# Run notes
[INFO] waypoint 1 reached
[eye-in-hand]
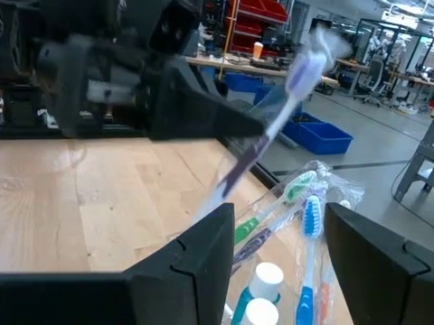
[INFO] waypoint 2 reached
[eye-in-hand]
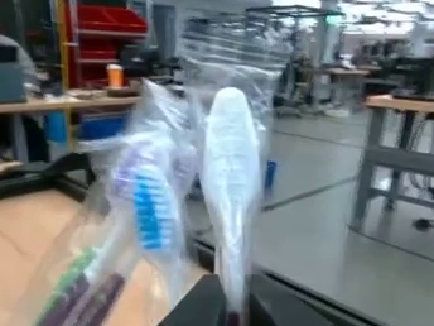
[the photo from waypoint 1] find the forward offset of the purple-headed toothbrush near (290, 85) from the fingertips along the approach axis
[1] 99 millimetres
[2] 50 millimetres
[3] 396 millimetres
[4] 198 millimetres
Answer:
[1] 99 millimetres
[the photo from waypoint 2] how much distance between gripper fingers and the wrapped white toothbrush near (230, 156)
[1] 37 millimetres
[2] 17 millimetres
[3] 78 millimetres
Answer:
[1] 37 millimetres
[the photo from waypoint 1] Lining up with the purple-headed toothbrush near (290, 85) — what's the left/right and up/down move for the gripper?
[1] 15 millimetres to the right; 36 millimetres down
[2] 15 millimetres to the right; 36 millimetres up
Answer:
[2] 15 millimetres to the right; 36 millimetres up
